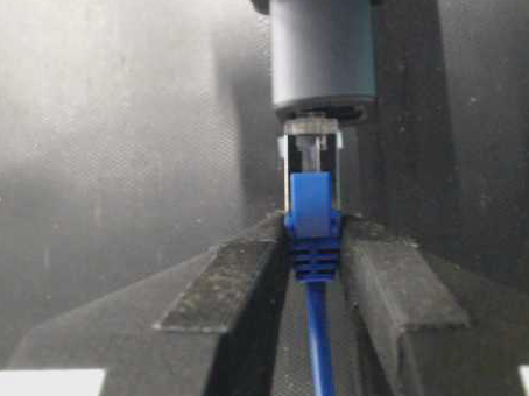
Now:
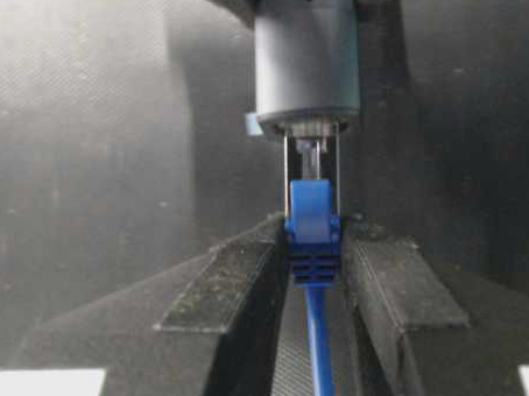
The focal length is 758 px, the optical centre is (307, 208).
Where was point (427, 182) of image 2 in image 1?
[447, 200]
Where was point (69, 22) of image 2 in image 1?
[118, 54]
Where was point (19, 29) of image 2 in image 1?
[72, 60]
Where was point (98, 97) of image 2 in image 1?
[143, 121]
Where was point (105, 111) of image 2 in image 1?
[149, 134]
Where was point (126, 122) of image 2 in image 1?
[168, 144]
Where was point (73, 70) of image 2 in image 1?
[121, 97]
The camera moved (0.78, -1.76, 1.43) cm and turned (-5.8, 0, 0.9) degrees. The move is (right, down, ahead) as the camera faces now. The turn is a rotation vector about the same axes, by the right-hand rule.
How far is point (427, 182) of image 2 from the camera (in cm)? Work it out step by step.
Same point in image 1: (447, 200)
Lens distortion: small
With the camera's turn undone = (447, 200) rotated by (5.8, 0, -0.9) degrees = (447, 121)
Shift in y = 121 - 182 = -61 px
Pixels from centre = 121 - 208 = -87 px
Depth = (focal length * move down - pixels from centre * move ahead) / shift = (758 * (-1.76) - (-87) * 1.43) / (-61) = (-1334.08 - (-124.41)) / (-61) = -1209.67 / (-61) = 19.8 cm
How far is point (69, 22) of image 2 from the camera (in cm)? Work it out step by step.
Same point in image 1: (118, 54)
Lens distortion: small
With the camera's turn undone = (118, 54) rotated by (5.8, 0, -0.9) degrees = (110, -25)
Shift in y = -25 - 22 = -47 px
Pixels from centre = -25 - 208 = -233 px
Depth = (focal length * move down - pixels from centre * move ahead) / shift = (758 * (-1.76) - (-233) * 1.43) / (-47) = (-1334.08 - (-333.19)) / (-47) = -1000.89 / (-47) = 21.3 cm
